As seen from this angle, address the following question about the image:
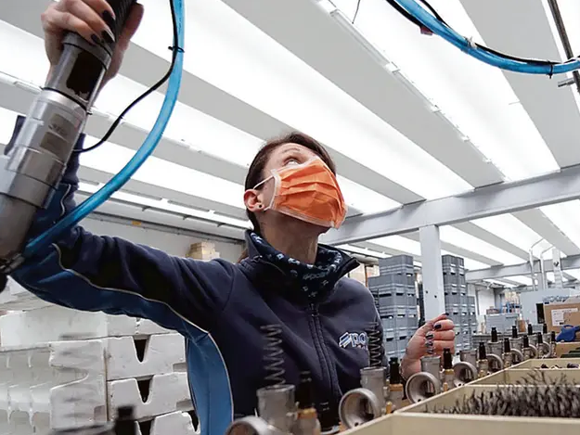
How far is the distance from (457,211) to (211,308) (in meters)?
5.54

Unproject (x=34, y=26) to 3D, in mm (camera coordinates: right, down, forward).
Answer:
(-1232, -924, 2569)

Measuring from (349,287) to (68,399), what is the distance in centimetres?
139

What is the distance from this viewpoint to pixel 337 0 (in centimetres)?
267

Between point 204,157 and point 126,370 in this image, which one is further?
point 204,157

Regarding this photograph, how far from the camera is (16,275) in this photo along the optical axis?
2.12 feet

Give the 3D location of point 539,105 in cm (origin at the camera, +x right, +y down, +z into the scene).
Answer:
(174, -78, 389)

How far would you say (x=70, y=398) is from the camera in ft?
6.93

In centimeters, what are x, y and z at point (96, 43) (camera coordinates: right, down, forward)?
(-19, -17, 53)

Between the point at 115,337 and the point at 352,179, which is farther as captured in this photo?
the point at 352,179

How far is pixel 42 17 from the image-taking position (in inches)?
21.8

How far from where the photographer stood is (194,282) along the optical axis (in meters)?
1.00

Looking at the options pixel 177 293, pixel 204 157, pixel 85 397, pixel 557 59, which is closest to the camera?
pixel 177 293

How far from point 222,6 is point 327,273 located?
1.99 m

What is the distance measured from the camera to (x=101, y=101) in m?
3.38

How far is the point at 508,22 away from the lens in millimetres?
2944

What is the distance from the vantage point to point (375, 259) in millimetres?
8663

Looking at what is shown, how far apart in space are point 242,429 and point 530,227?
8.13m

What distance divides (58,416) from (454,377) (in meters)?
1.59

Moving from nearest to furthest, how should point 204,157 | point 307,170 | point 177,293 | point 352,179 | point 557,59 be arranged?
point 177,293, point 307,170, point 557,59, point 204,157, point 352,179

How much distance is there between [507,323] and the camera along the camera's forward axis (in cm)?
769

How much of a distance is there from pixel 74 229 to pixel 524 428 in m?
0.63

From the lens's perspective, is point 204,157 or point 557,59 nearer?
point 557,59
